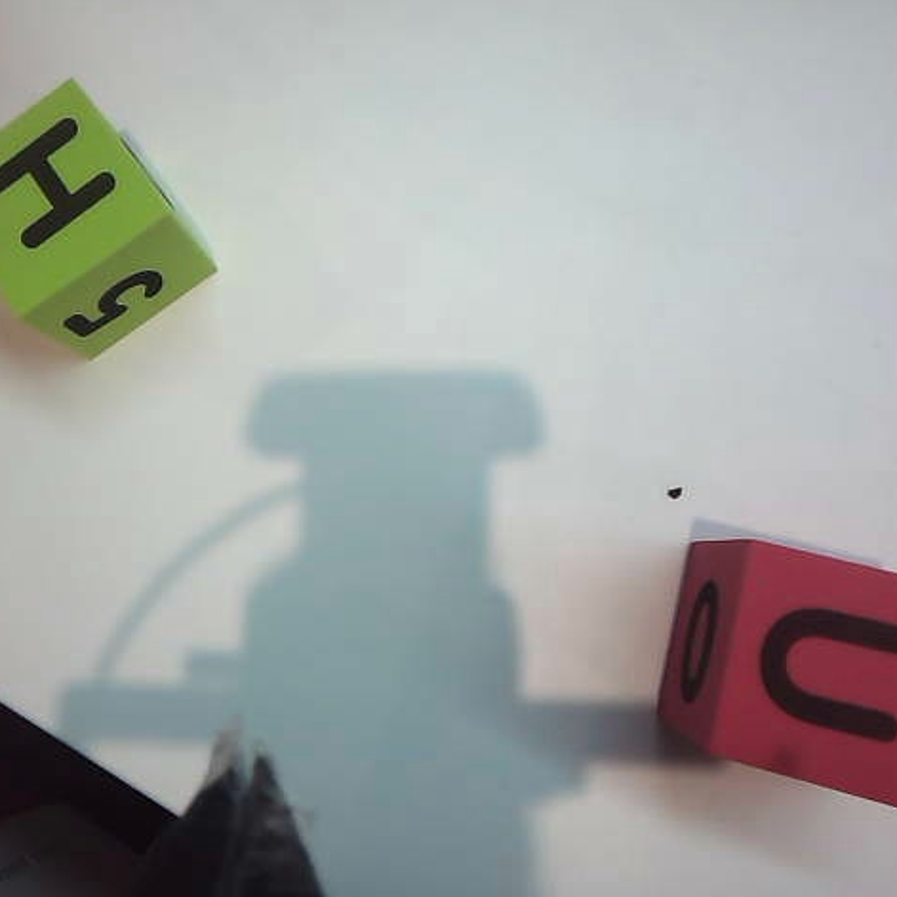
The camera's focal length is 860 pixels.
> Relative move from jaws to the lime green block seen at (67, 221) in m?
0.065 m left / 0.008 m up / 0.169 m forward.
> How far back from the lens is the red block seen at (795, 659) in m?
0.197 m.
> how far left or right do the fingers have to go to be in line with the red block seen at (795, 659)
Answer in m.
0.114 m right.
